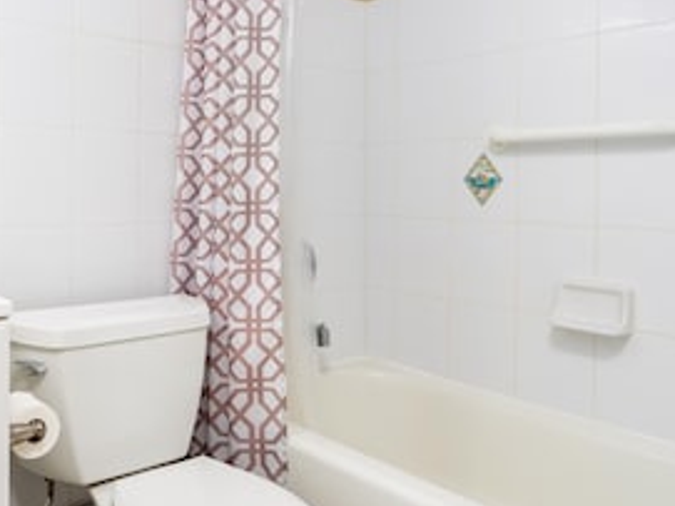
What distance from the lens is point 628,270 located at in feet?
5.90

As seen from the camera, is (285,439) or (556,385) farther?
(556,385)

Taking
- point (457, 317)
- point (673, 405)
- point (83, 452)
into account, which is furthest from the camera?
point (457, 317)

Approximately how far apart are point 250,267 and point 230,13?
0.63 metres

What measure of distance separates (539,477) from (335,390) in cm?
58

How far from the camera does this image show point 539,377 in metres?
1.95

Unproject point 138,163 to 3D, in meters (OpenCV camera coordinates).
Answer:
(-0.54, -0.24, 1.60)

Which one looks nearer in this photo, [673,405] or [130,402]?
[130,402]

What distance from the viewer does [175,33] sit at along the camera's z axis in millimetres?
1652

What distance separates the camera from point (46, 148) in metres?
1.40

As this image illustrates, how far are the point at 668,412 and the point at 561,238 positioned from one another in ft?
1.51

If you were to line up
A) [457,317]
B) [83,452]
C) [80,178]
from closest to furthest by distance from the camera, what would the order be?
[83,452]
[80,178]
[457,317]

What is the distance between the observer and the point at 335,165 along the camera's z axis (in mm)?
2168

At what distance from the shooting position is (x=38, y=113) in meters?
1.38

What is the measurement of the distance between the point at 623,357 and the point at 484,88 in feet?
2.60

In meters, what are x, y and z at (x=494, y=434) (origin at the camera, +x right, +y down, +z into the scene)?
(0.39, 0.50, 1.98)

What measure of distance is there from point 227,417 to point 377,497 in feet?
1.21

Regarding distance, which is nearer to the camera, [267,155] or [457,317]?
[267,155]

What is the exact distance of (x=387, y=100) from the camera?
7.18ft

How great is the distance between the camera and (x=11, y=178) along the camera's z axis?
1340mm

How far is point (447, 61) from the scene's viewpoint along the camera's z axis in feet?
6.72

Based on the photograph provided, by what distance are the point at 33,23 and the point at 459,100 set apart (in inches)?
49.7

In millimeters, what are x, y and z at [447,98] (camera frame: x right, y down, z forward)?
(301, -479, 2056)
